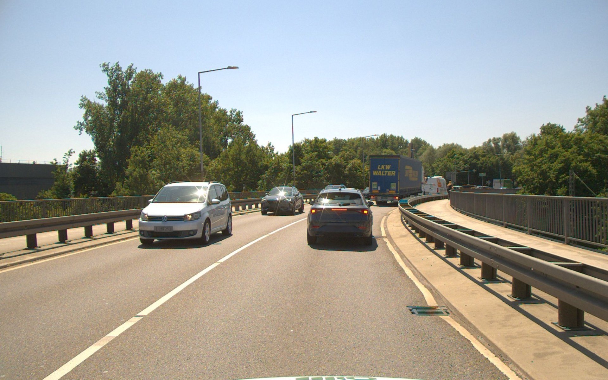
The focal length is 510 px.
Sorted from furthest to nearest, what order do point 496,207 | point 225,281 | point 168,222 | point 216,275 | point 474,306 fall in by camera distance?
point 496,207, point 168,222, point 216,275, point 225,281, point 474,306

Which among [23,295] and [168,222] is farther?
[168,222]

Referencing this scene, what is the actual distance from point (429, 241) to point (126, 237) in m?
8.66

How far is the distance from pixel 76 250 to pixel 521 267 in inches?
399

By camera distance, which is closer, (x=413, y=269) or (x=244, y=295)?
(x=244, y=295)

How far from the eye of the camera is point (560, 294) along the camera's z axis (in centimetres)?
479

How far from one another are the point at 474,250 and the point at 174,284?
15.0 ft

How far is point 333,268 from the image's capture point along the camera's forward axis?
9536mm

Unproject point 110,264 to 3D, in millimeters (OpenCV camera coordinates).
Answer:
(-3883, 1456, 10014)

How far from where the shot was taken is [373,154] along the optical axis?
138 feet

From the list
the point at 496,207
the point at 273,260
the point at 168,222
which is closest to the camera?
the point at 273,260

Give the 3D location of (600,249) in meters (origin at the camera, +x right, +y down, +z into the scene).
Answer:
(5.69, 1.17, 9.98)

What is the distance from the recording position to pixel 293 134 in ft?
175

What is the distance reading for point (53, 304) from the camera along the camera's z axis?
21.2 ft

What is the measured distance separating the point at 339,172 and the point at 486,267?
6899 cm

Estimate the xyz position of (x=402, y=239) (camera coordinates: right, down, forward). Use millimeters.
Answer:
(2571, 1379, 14154)

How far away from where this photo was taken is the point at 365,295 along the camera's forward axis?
726 centimetres

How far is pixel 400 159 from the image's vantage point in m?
41.8

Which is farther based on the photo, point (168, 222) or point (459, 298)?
point (168, 222)

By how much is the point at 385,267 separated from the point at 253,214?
18565mm

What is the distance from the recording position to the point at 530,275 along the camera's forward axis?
215 inches

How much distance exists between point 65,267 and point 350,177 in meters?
67.5

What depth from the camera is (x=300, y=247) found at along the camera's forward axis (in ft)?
42.1
